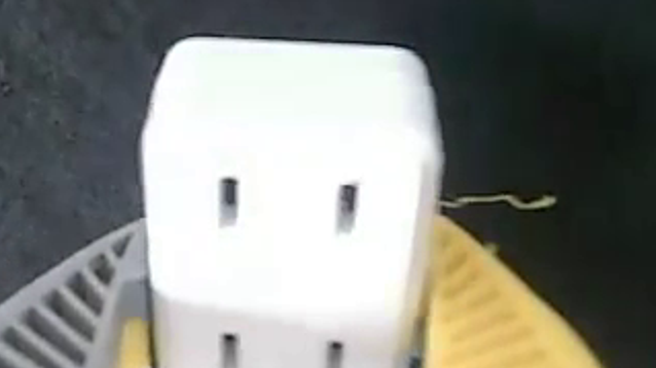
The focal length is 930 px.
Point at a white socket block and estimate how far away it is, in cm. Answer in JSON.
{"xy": [293, 155], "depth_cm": 9.8}
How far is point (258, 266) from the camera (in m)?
0.106
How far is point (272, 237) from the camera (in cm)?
10.4
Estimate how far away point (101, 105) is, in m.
0.143
